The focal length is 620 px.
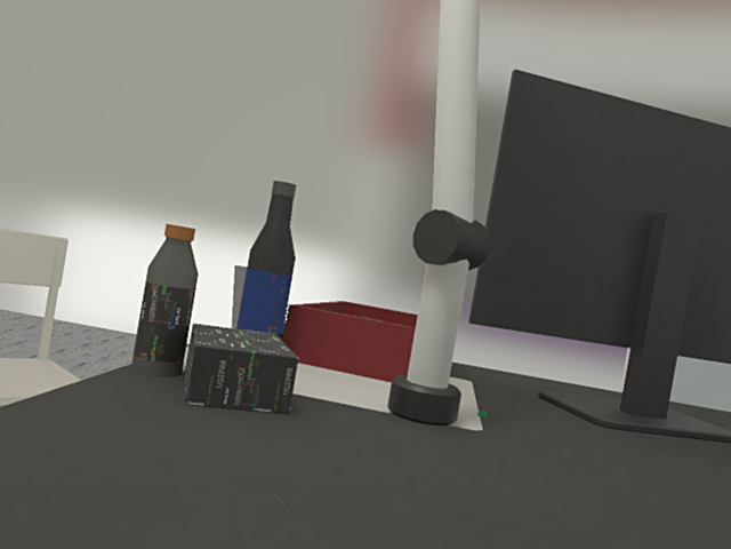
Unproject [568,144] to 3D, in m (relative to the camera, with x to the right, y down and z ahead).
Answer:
(0.262, -0.168, 0.799)

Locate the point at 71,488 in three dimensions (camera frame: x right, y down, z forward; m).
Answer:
(-0.156, 0.114, 0.327)

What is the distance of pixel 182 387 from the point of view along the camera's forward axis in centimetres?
58.9

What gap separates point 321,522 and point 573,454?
1.102 feet

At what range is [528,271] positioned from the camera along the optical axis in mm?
794

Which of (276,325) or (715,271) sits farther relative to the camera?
(715,271)

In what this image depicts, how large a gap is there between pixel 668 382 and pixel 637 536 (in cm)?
48.1

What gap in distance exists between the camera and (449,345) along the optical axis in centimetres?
62.1

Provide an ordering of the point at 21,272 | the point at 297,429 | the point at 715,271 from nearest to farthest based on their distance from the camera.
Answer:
the point at 297,429 → the point at 715,271 → the point at 21,272

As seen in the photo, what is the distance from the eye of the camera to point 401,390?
614 millimetres

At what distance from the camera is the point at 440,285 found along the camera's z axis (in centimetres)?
61.7

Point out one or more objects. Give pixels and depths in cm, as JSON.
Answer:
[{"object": "monitor", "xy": [611, 243], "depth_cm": 82.2}, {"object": "bottle", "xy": [167, 305], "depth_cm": 61.1}, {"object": "box", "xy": [239, 370], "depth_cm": 53.7}]

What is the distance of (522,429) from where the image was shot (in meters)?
0.660

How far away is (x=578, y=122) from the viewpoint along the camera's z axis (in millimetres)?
800

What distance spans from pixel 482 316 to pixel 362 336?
0.517ft

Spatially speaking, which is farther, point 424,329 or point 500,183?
point 500,183

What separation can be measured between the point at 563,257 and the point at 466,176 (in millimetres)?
252

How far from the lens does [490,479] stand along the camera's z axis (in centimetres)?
46.7
